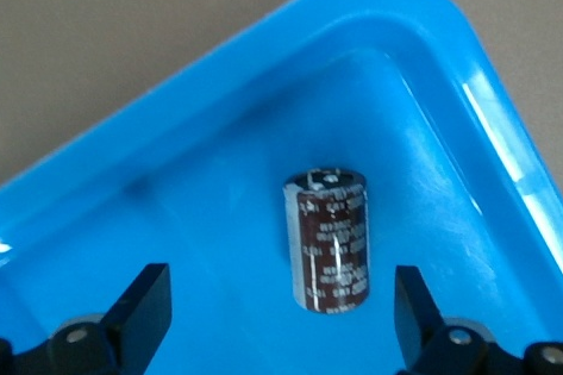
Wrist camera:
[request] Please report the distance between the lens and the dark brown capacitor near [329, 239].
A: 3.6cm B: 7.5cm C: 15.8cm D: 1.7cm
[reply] C
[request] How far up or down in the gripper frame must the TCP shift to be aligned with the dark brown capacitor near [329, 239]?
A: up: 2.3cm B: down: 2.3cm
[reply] A
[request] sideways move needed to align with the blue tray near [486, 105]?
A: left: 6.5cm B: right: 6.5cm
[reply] B
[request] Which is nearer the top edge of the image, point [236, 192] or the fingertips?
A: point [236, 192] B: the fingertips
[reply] A
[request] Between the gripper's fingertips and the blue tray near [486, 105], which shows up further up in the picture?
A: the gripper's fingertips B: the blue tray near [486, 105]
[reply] B
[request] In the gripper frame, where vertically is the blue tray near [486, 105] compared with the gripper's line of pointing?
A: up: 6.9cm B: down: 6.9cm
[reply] A
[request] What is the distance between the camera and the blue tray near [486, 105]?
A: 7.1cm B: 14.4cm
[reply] B
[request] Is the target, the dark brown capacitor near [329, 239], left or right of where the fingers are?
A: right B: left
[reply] A
